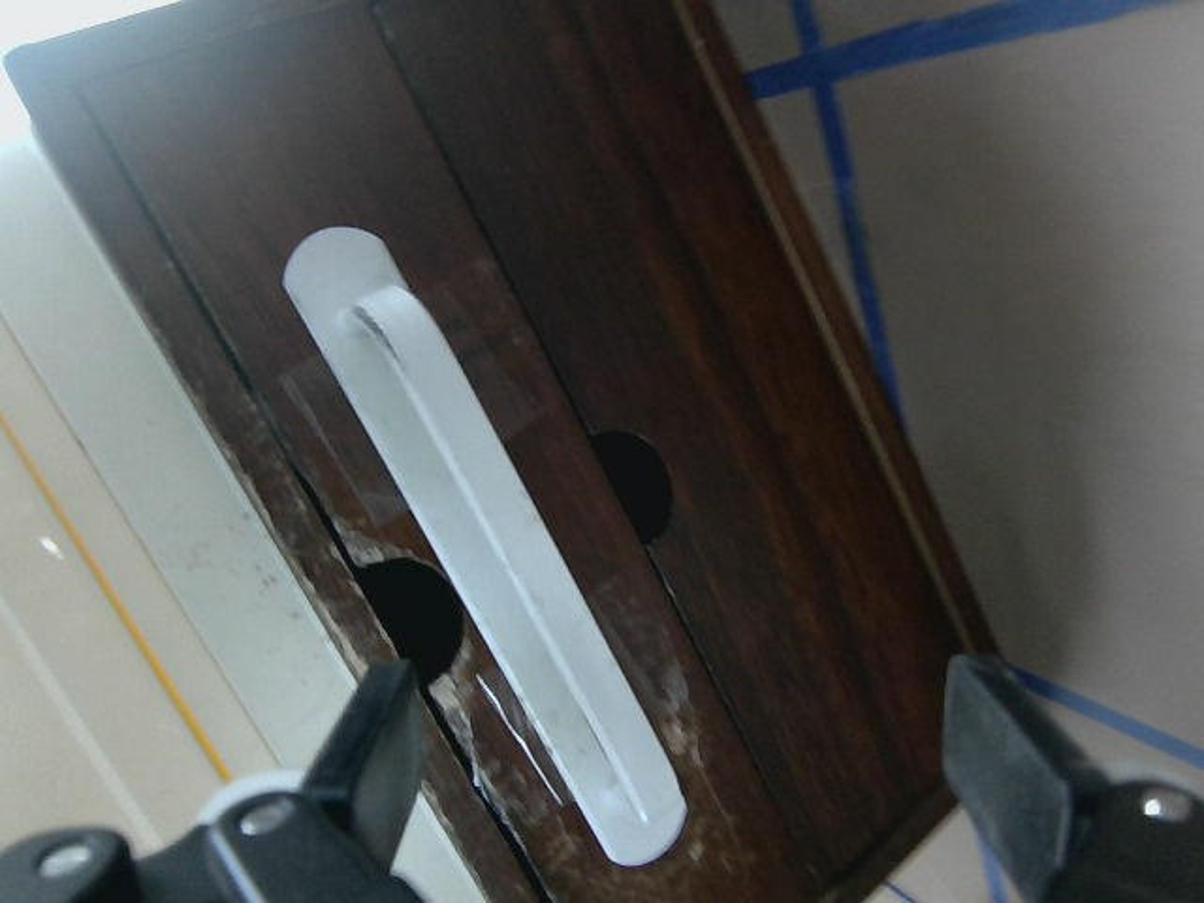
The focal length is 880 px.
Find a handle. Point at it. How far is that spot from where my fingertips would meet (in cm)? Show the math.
Where the fingertips would meet: at (680, 662), depth ≈ 15.9 cm
Handle: at (390, 358), depth ≈ 21.4 cm
Ahead = object depth - fingertip depth = 21.4 - 15.9 = 5.5 cm
Right of the fingertips ≈ -6.7 cm
Down from the fingertips ≈ -6.1 cm
Total distance = √(ahead² + right² + down²) = √(5.5² + (-6.7)² + (-6.1)²) = 10.6 cm
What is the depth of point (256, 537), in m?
0.234
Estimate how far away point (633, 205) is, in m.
0.283
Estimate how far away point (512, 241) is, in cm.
26.4
